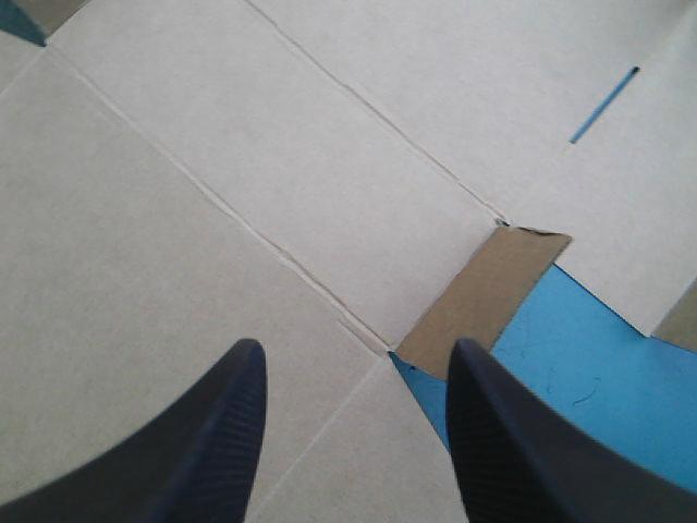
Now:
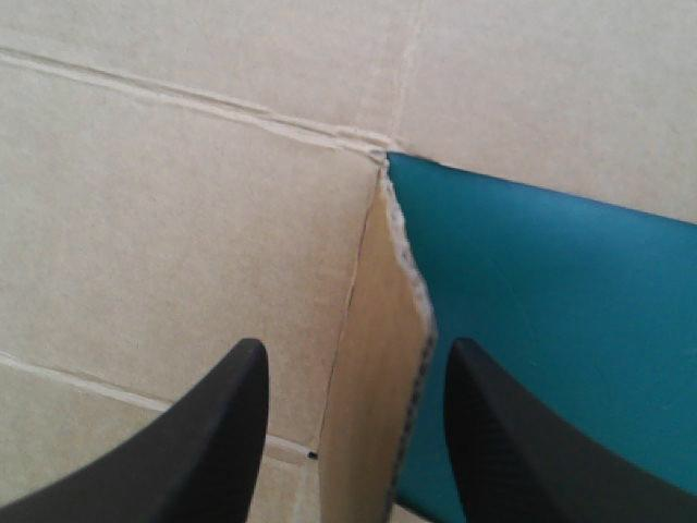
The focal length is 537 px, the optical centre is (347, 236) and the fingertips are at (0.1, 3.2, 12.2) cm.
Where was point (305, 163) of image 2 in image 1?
[464, 208]
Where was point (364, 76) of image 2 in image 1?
[509, 187]
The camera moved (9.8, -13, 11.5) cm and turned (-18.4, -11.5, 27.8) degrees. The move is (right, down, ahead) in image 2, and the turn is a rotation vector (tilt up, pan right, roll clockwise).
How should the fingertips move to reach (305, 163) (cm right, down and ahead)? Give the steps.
In image 1: (464, 208)
Lens distortion: small
Corrected for the turn = (464, 208) rotated by (18.4, 11.5, -27.8) degrees = (520, -67)
Shift in y = -67 - 163 = -230 px
Pixels from centre = -67 - 236 = -303 px
Depth = (focal length × move down - pixels from centre × move ahead) / shift = (537 × (-13) - (-303) × 11.5) / (-230) = (-6981 - (-3484.5)) / (-230) = -3496.5 / (-230) = 15.2 cm
Right of the camera = (x - centre x) × depth / focal length = (305 - 347) × 15.2 / 537 = -1.2 cm
Down from the camera = (y - centre y) × depth / focal length = (163 - 236) × 15.2 / 537 = -2.1 cm
From the fingertips = (right, down, depth) - fingertips = (-1.2, -2.1, 15.2) - (0.1, 3.2, 12.2) = (-1.3, -5.3, 3.0) cm
If I closed now, would that point be between the fingertips? no
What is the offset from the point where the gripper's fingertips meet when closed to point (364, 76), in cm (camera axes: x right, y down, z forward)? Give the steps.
In image 1: (509, 187)
Lens distortion: small
Corrected for the turn = (509, 187) rotated by (18.4, 11.5, -27.8) degrees = (561, -122)
Shift in y = -122 - 76 = -198 px
Pixels from centre = -122 - 236 = -358 px
Depth = (focal length × move down - pixels from centre × move ahead) / shift = (537 × (-13) - (-358) × 11.5) / (-198) = (-6981 - (-4117)) / (-198) = -2864 / (-198) = 14.5 cm
Right of the camera = (x - centre x) × depth / focal length = (364 - 347) × 14.5 / 537 = 0.5 cm
Down from the camera = (y - centre y) × depth / focal length = (76 - 236) × 14.5 / 537 = -4.3 cm
From the fingertips = (right, down, depth) - fingertips = (0.5, -4.3, 14.5) - (0.1, 3.2, 12.2) = (0.4, -7.5, 2.3) cm
If I closed now, would that point be between the fingertips? no
